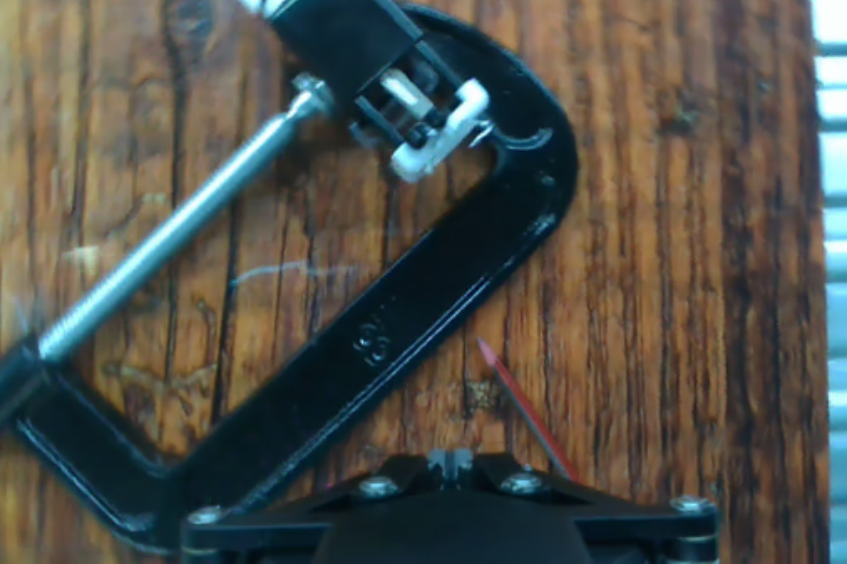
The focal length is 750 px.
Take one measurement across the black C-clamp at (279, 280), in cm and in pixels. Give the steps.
Actual size ≈ 28.9 cm
Endpoints: (108, 526), (459, 23)
Size in the image = sqrt((459 - 108)^2 + (526 - 23)^2) = 613 px
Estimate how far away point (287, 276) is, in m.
0.377
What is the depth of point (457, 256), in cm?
37.2
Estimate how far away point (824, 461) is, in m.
0.408
